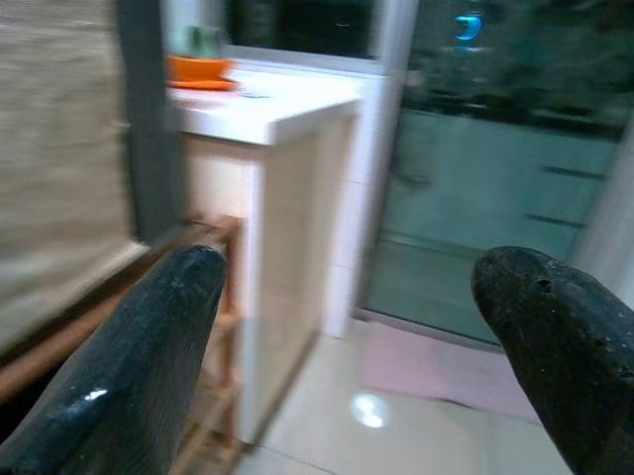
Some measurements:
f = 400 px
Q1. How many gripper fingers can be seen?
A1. Two

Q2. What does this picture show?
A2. It shows a blurry indoor view from between two dark gripper fingers, with a white-topped counter, a glass door or panel, and a pink mat on a pale tiled floor.

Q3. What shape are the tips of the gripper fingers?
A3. Rounded

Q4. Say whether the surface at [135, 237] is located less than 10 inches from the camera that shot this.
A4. Nope.

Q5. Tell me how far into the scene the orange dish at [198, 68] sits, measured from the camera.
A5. 31.7 inches.

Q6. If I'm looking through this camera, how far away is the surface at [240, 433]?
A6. 32.9 inches.

